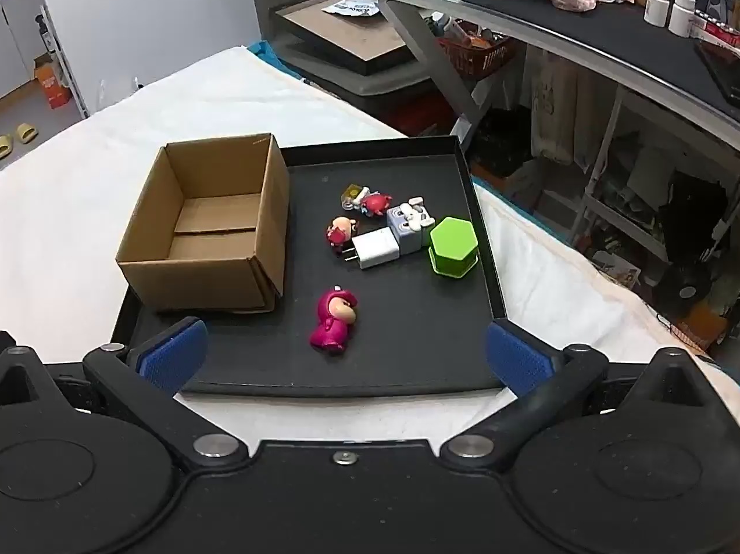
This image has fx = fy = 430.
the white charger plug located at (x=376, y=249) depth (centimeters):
48
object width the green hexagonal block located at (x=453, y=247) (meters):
0.05
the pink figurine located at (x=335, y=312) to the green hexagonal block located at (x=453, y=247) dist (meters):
0.13
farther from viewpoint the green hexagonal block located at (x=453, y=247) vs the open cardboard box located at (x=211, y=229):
open cardboard box
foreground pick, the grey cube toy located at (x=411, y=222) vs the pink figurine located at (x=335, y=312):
pink figurine
